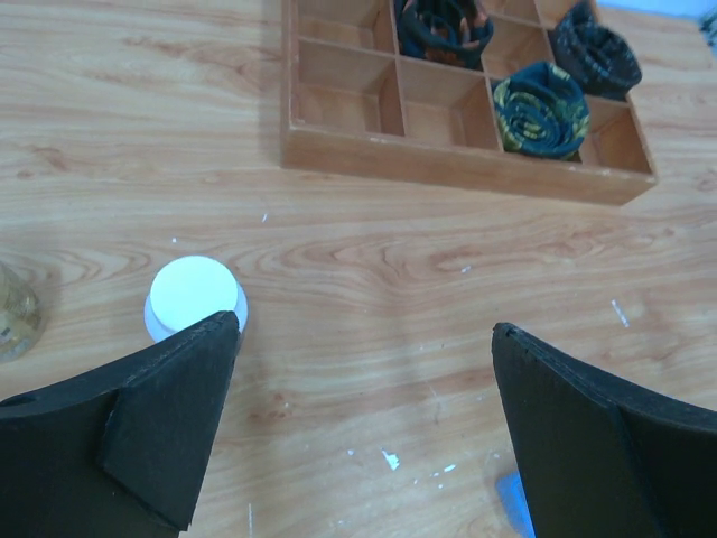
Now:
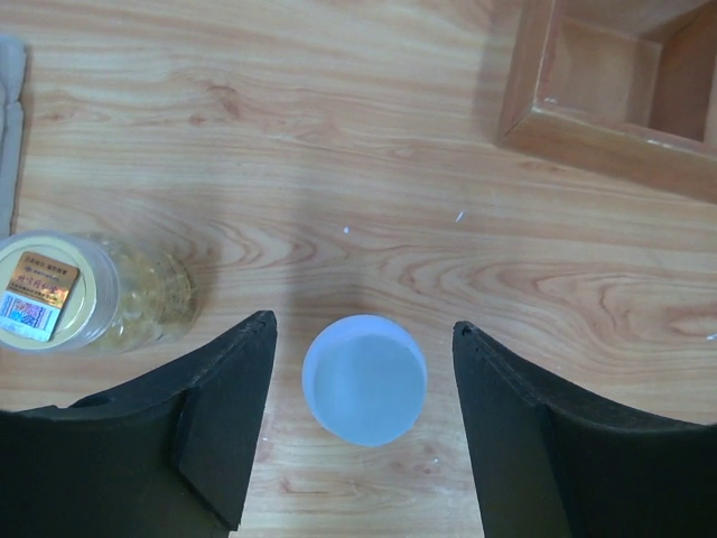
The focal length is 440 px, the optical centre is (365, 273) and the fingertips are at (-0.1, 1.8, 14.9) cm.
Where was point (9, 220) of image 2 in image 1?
out of view
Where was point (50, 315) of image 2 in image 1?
out of view
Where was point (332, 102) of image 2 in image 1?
[146, 151]
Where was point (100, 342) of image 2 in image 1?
out of view
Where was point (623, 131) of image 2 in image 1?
[353, 135]
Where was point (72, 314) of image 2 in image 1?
out of view
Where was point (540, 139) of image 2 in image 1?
[306, 153]
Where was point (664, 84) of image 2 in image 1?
[383, 116]
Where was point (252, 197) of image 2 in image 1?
[86, 227]
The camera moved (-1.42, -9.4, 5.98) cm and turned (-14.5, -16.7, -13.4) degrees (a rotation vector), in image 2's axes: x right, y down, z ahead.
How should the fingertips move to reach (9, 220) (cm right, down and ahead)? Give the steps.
Match in image 1: out of view, so can't triangulate
Estimated depth ≈ 22.4 cm
Right of the camera ≈ -18.5 cm
Down from the camera ≈ -2.7 cm
Offset = (right, down, depth) − fingertips = (-18.5, -2.7, 22.4) − (-0.1, 1.8, 14.9) = (-18.4, -4.5, 7.5) cm
Is that point where the fingertips would close? no
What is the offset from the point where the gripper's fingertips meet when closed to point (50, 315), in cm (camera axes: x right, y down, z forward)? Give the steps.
Match in image 1: out of view, so can't triangulate
Estimated depth ≈ 13.7 cm
Right of the camera ≈ -10.0 cm
Down from the camera ≈ 1.3 cm
Offset = (right, down, depth) − fingertips = (-10.0, 1.3, 13.7) − (-0.1, 1.8, 14.9) = (-9.9, -0.5, -1.2) cm
Is that point where the fingertips would close? no
